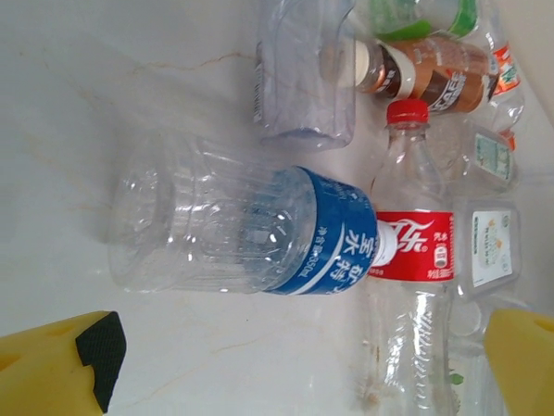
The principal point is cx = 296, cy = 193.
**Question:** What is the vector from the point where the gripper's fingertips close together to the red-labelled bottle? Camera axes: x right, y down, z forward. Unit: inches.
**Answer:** [2.8, 1.1, 5.7]

